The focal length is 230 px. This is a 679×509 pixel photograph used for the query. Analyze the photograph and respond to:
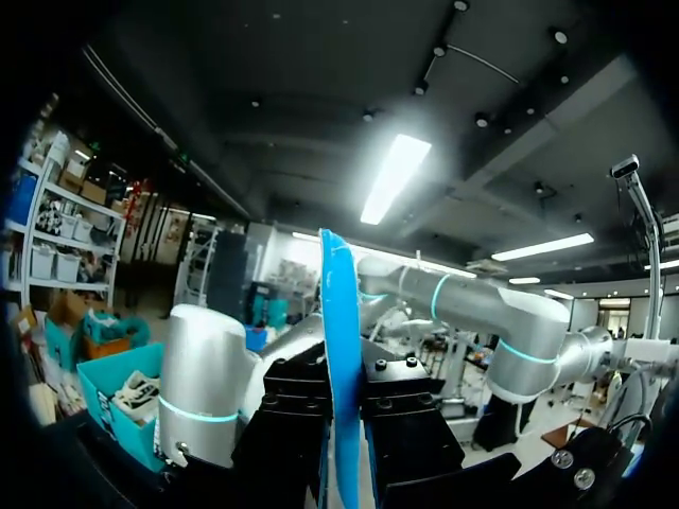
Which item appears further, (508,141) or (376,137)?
(376,137)

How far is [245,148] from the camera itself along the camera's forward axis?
263.4cm

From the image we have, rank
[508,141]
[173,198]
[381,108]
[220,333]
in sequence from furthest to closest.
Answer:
[173,198] > [381,108] > [508,141] > [220,333]

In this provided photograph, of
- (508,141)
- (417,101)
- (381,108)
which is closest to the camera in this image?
(508,141)

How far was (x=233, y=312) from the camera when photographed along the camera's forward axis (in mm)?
1644

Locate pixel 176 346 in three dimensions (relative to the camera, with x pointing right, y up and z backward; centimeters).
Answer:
(-16.8, -8.5, -16.4)

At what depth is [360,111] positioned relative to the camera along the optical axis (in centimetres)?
178.9

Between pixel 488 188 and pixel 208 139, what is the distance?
145.04 inches

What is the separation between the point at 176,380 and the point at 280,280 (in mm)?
4280

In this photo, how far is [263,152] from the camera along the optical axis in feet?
8.787

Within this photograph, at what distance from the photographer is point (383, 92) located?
1490 millimetres

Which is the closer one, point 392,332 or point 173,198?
point 392,332

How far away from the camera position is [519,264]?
3.867 metres

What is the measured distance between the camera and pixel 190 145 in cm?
209.0

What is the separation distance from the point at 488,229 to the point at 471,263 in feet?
4.293

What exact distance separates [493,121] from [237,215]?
182.08 inches

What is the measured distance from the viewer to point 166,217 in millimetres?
3277

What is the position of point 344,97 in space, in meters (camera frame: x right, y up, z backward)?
(-0.015, 1.481, -1.637)

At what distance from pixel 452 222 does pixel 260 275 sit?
3.726 m

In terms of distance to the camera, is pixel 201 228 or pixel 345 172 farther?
pixel 201 228

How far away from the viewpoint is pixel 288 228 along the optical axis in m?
4.486

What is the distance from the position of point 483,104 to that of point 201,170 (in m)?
3.580

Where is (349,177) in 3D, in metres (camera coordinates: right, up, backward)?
(0.050, 1.136, -2.927)
